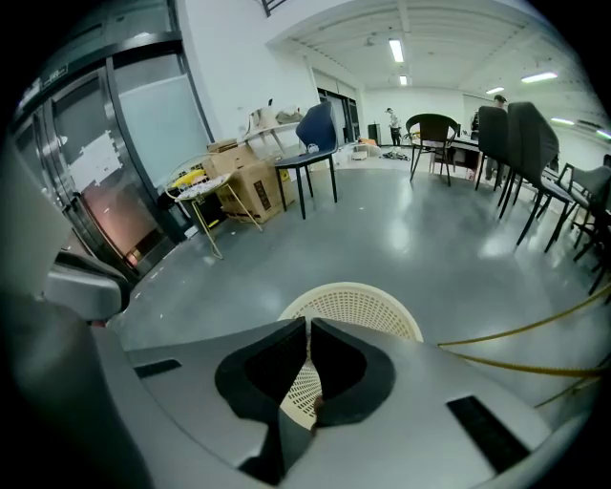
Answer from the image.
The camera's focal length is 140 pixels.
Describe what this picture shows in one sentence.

A wide-angle view past a gripper's dark jaws shows a large indoor room with a shiny grey floor, chairs, cardboard boxes, glass doors and a cream perforated basket.

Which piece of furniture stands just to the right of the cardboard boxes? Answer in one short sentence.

A dark blue chair stands just to the right of the cardboard boxes.

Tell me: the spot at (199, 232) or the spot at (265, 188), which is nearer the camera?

the spot at (265, 188)

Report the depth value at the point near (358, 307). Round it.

1 ft

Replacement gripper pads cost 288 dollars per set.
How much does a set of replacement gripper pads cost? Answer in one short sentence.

A set of replacement gripper pads costs 288 dollars.

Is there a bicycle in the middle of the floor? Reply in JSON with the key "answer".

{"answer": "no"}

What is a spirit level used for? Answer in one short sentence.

A spirit level is used to check whether a surface is perfectly horizontal or vertical.

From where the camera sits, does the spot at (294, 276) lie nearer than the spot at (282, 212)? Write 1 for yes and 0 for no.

1

